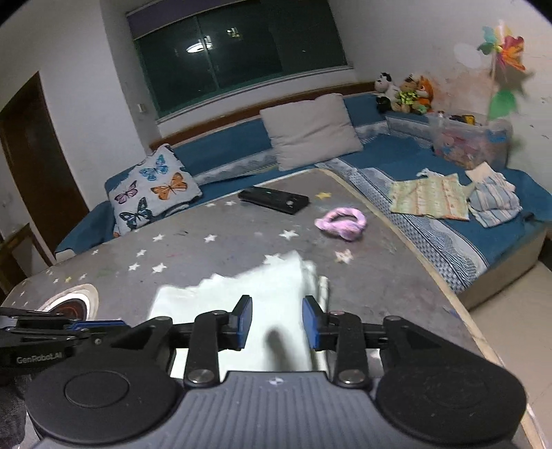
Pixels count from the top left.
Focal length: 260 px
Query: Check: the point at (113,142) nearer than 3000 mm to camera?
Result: yep
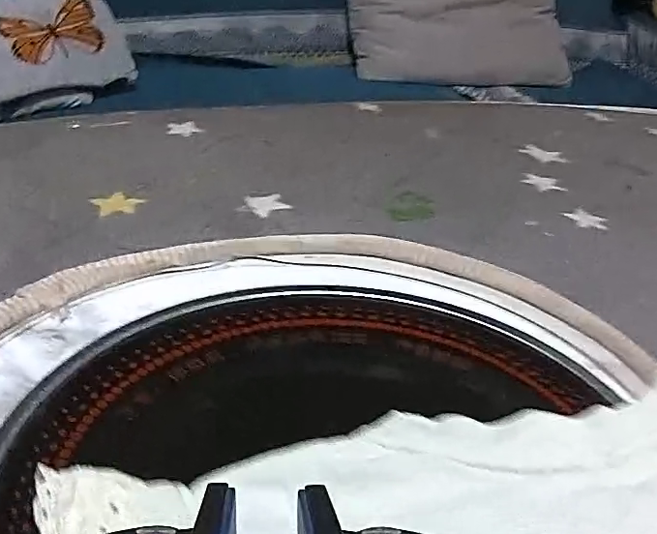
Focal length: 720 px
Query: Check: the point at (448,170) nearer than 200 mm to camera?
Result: nope
